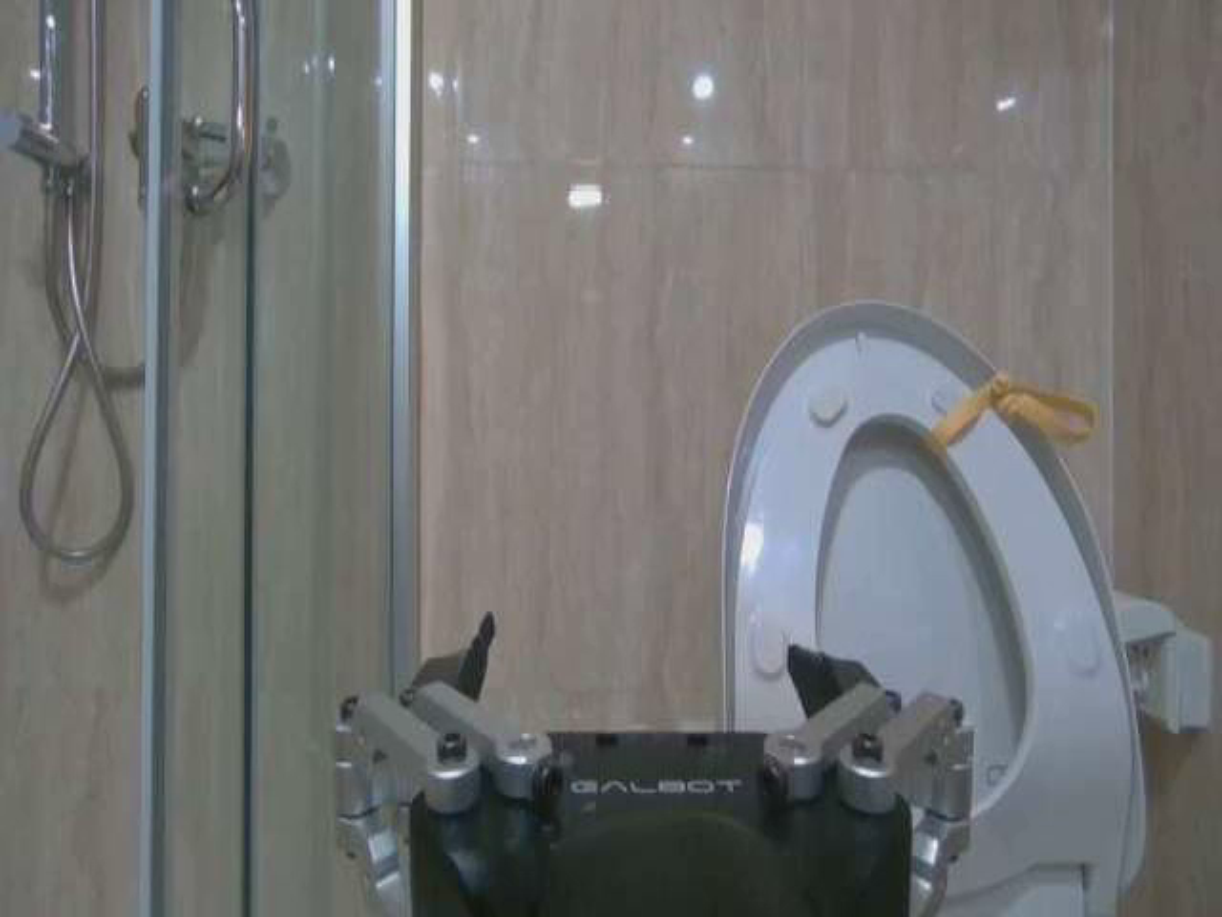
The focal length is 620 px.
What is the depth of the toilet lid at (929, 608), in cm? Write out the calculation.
Real span ≈ 37.8 cm
Endpoints: (724, 613), (1109, 604)
Span in the image = √((1109 − 724)² + (613 − 604)²) = 385 px
Depth = focal length × real span ÷ span in the image = 620 × 37.8 ÷ 385 = 60.9 cm
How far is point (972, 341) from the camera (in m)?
0.954
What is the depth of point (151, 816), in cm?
42.0
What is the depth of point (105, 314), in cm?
92.1
